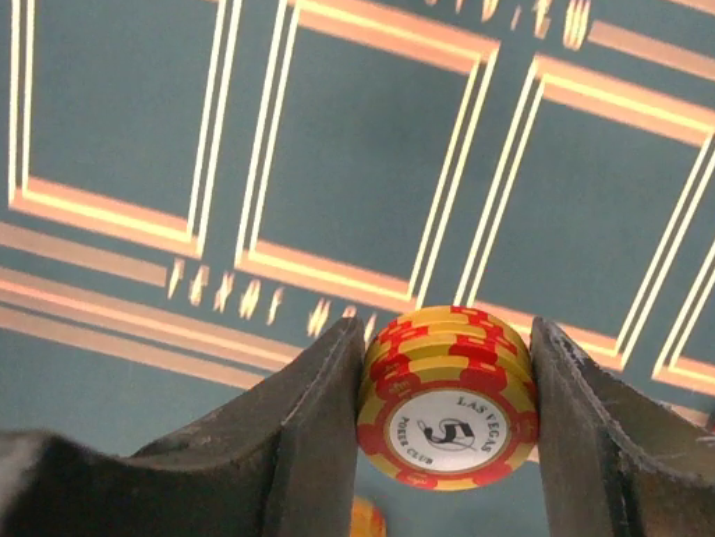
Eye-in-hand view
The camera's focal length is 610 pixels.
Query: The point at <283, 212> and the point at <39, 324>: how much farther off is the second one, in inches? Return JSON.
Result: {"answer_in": 1.6}
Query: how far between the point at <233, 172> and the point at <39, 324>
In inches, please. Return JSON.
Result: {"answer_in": 4.6}
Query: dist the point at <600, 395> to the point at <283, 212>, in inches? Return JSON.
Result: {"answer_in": 6.9}
